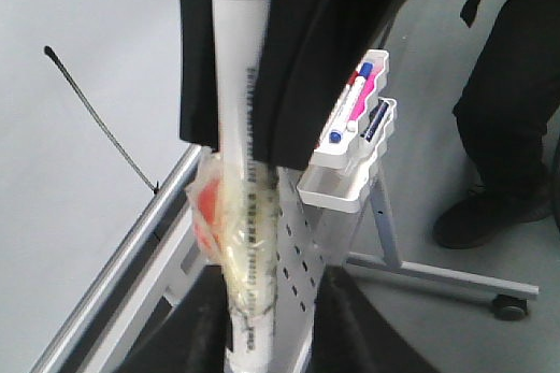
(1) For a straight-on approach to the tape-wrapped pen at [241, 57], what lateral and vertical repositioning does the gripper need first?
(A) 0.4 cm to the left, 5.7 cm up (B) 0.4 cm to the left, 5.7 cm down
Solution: (A)
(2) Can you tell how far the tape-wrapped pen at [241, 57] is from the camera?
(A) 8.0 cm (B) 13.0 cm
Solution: (A)
